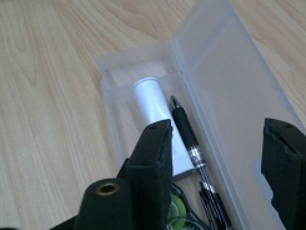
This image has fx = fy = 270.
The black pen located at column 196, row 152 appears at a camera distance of 0.213 metres.
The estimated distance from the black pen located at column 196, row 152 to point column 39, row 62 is 0.187 metres.
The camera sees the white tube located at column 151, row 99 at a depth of 0.230 metres.
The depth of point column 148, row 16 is 0.318 metres.
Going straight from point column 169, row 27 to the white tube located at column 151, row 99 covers 0.118 metres.
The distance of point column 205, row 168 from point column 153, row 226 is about 0.142 metres.
